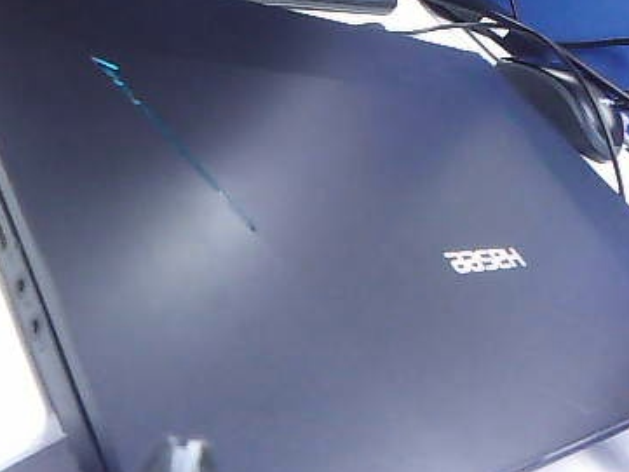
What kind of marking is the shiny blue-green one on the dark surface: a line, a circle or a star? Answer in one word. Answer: Line
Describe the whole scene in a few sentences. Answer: A dark laptop, apparently closed, fills most of the view, with ports along its left edge and a pale logo on its cover. Black cables and a dark rounded object lie near the top right, beside a bright blue area. The surface around the laptop looks white, and the picture is a little blurry.
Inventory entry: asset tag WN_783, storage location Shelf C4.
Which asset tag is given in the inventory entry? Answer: WN_783
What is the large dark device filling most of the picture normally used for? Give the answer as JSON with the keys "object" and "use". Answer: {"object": "laptop", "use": "portable computing, such as working, browsing or playing games"}
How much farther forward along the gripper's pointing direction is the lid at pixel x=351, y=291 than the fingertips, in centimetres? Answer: About 13.9cm, forward only.
